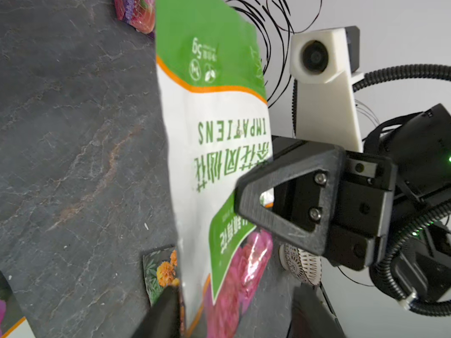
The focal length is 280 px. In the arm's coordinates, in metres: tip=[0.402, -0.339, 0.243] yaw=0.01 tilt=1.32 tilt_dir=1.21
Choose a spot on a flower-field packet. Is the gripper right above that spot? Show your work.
Flower-field packet: at (208, 54)
Going straight down, the gripper lands at: (214, 294)
Gap right in the picture ≈ -0.036 m
Gap up in the picture ≈ 0.067 m
Picture right, in the arm's axes = (cos(yaw), sin(yaw)) = (cos(0.01), sin(0.01)) = (1.000, 0.010)
Picture up, in the arm's axes = (-sin(yaw), cos(yaw)) = (-0.010, 1.000)
Move = gap right × picture right + gap up × picture up = -0.036 × (1.000, 0.010) + 0.067 × (-0.010, 1.000) = (-0.037, 0.067) m
New position = tip + move = (0.402, -0.339) + (-0.037, 0.067) = (0.365, -0.272) m
Distance to move = √((-0.037)² + 0.067²) = 0.077 m
Lined up (within 0.02 m)? 0.077 ≥ 0.02, so no
